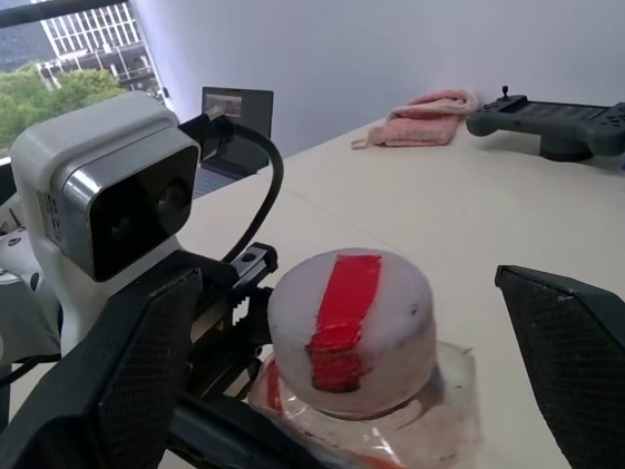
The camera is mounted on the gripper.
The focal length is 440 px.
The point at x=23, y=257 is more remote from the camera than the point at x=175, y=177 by 6 centimeters.
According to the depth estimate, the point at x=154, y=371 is 7 centimeters from the camera.
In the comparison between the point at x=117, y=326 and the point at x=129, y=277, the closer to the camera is the point at x=117, y=326.
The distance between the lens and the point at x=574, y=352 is 7 centimeters.
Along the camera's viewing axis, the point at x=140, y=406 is 7 centimeters out.
